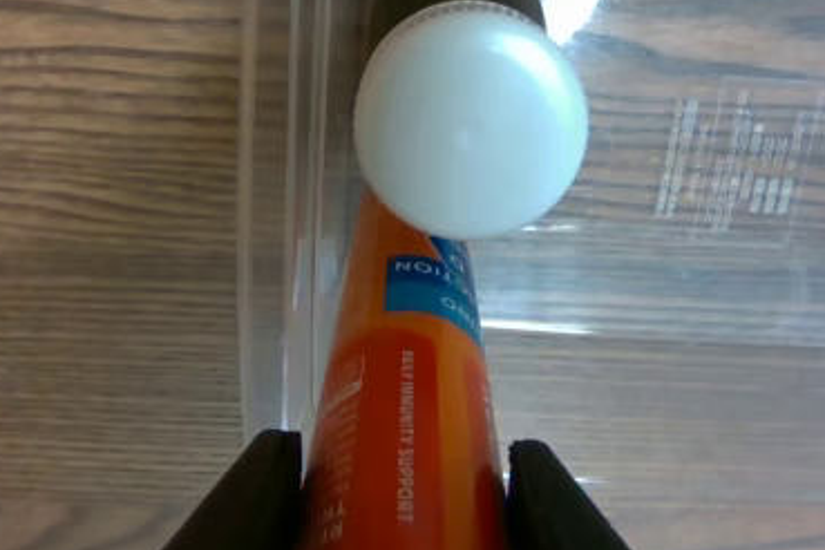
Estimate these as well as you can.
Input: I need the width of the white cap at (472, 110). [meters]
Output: 0.028m.
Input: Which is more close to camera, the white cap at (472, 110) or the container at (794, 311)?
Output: The white cap.
